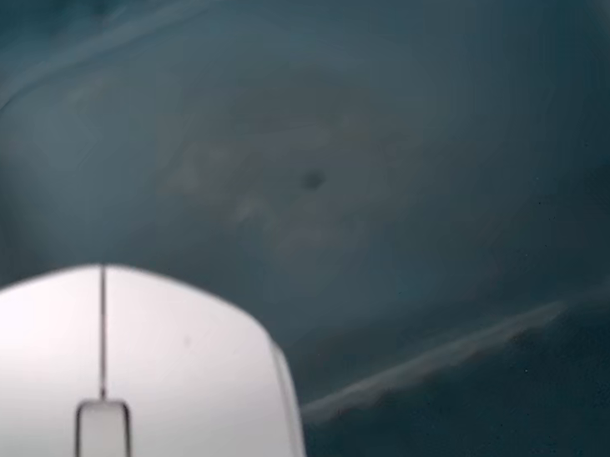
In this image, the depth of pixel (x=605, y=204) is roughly 0.222 meters.
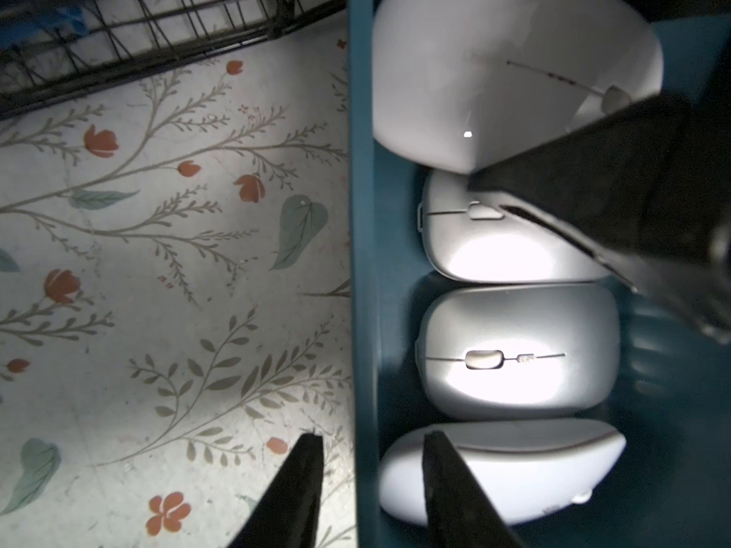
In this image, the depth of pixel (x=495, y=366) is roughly 0.129 meters.
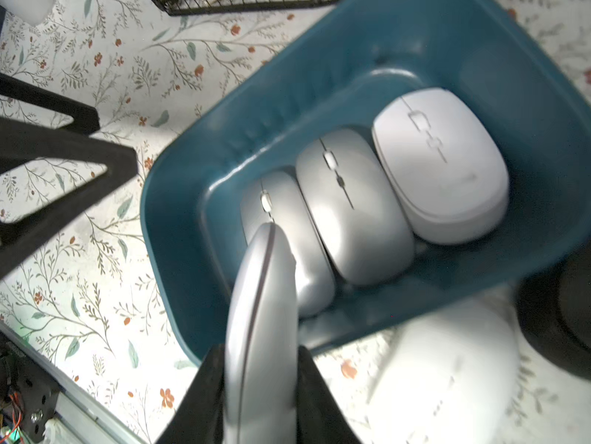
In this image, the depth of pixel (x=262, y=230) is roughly 0.090 meters.
